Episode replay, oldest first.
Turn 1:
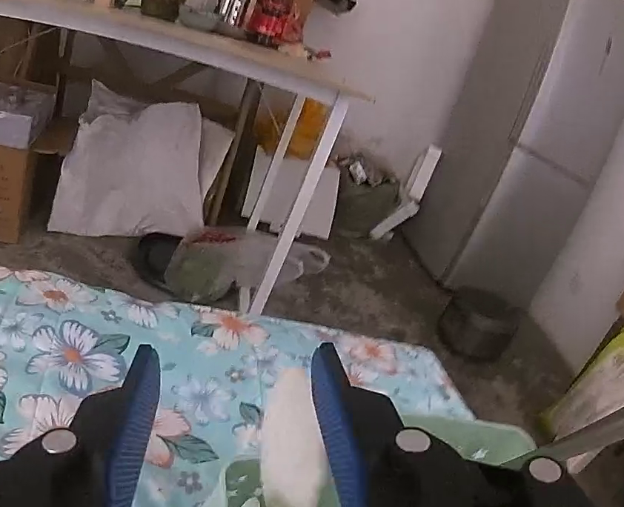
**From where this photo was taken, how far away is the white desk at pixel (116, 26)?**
0.77 m

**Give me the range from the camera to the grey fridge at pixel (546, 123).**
1.73 m

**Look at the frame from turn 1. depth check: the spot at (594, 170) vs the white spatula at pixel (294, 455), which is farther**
the spot at (594, 170)

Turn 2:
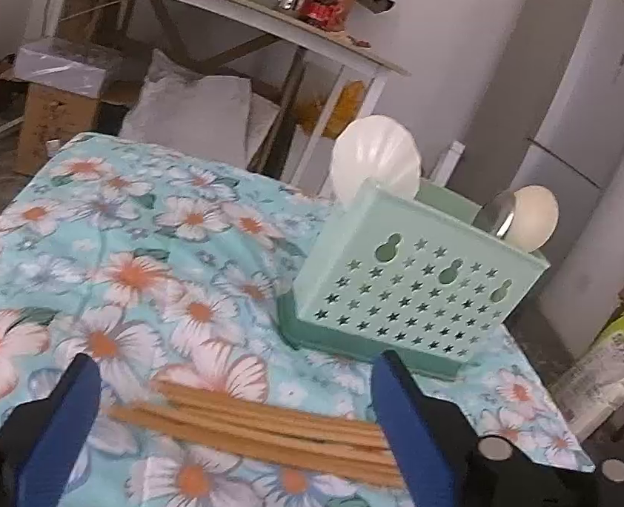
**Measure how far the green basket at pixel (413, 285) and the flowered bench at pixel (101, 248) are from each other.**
0.23 m

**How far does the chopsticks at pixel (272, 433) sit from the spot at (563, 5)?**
2.40 m

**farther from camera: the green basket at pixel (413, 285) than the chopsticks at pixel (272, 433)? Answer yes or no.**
yes

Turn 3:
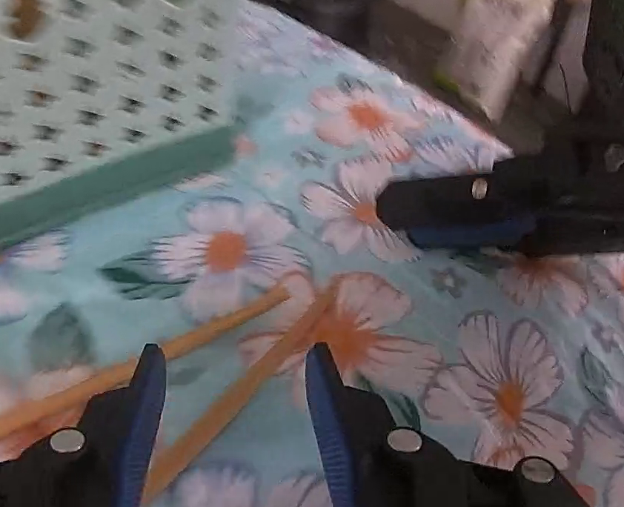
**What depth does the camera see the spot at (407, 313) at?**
0.17 m

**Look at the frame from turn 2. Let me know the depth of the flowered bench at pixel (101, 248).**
0.31 m

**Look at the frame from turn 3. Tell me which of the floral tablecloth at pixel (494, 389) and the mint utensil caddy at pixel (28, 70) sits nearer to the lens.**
the mint utensil caddy

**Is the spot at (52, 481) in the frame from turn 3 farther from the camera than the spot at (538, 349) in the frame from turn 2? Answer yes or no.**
no

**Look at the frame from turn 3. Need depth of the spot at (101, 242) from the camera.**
0.17 m

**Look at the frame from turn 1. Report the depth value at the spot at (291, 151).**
1.82 m

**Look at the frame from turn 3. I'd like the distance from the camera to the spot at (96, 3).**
0.13 m

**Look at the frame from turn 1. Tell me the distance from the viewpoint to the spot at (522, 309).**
2.27 m

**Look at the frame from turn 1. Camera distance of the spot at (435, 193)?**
2.25 m

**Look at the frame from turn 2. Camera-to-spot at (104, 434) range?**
0.19 m

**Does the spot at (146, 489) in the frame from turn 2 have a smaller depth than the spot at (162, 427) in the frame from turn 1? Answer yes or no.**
yes

